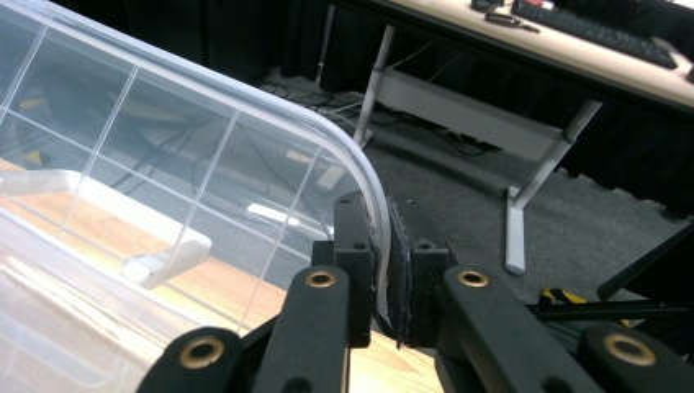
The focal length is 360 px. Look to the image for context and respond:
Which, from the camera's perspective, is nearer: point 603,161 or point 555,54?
point 555,54

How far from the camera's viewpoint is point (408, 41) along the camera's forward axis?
149.5cm

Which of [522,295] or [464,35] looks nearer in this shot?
[464,35]

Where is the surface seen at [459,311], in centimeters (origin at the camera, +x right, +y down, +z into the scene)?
(2.0, 2.1, 6.4)

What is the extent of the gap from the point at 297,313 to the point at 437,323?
0.035 m

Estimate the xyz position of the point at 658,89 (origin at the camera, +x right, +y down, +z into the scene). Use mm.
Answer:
(660, -227, 746)

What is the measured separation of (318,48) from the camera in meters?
1.823

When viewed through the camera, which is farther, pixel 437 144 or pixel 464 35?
pixel 437 144

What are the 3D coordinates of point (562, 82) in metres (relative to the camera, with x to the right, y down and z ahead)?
(0.449, -0.237, 0.735)

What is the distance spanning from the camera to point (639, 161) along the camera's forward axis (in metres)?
1.700

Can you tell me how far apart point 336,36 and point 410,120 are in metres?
0.564

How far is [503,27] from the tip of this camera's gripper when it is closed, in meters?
0.908

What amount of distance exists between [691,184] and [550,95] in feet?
2.949

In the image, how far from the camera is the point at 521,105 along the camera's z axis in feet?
5.207

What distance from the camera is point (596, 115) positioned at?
162.1cm

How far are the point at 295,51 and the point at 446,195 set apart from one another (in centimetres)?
107.9

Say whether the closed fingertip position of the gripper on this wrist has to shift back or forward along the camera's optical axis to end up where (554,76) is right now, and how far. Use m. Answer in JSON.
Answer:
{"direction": "forward", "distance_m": 0.620}

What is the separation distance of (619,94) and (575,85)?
0.279ft

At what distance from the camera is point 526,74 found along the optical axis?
730 mm

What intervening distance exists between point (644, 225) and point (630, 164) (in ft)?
0.977

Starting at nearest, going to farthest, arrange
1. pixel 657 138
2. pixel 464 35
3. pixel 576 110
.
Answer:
pixel 464 35 < pixel 576 110 < pixel 657 138

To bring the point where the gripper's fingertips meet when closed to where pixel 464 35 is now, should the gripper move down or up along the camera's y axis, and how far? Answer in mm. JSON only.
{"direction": "up", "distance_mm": 343}

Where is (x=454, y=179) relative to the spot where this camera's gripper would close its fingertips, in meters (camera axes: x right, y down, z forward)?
(0.485, -0.086, 1.516)

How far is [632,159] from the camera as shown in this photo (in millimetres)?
1706

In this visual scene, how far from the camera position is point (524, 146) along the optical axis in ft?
4.577

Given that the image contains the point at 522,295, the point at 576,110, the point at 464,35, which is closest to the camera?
the point at 464,35

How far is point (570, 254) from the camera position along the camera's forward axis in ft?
4.764
